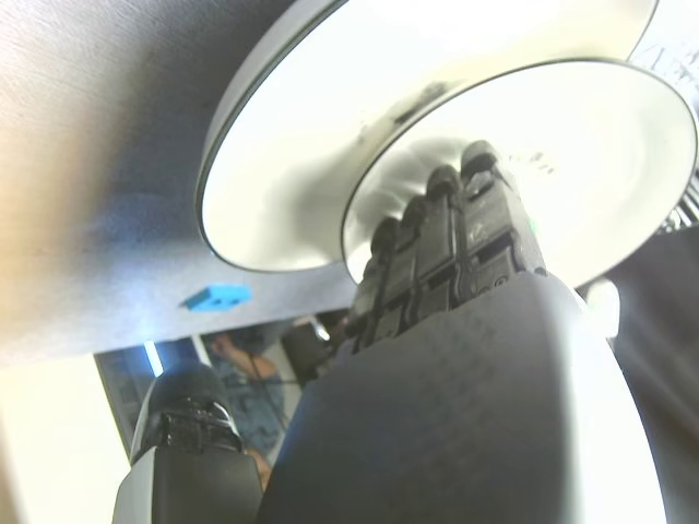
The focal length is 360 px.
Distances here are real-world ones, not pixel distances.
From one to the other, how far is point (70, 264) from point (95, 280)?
0.91 inches

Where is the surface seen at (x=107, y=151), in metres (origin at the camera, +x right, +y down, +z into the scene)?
(-0.083, -0.040, 0.111)

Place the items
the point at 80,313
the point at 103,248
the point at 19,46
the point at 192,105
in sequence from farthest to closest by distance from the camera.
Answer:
1. the point at 80,313
2. the point at 103,248
3. the point at 192,105
4. the point at 19,46

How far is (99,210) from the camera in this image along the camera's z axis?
0.13 meters

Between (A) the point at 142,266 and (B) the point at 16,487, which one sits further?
(B) the point at 16,487

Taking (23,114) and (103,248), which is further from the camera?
(103,248)

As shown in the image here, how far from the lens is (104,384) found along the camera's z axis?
0.44 m

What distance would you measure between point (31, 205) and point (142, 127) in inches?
1.84

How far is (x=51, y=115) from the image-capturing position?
9.1 centimetres

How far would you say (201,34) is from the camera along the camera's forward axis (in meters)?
0.09

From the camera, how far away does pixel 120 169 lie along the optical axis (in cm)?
12.0

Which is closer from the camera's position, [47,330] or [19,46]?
[19,46]

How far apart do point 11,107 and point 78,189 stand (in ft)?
0.12

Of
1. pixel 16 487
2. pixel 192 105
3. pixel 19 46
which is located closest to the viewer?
pixel 19 46

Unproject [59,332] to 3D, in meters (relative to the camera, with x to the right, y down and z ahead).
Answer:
(-0.182, 0.031, 0.205)

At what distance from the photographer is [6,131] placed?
0.291 ft

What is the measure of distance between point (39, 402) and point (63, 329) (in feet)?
0.97

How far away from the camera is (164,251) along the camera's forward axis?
0.18m

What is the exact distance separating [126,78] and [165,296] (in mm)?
169

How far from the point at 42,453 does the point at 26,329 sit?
0.32 meters

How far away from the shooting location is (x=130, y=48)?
8.7 centimetres

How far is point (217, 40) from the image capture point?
9.6 cm

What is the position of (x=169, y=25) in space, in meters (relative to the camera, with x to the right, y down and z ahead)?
(-0.050, -0.062, 0.086)
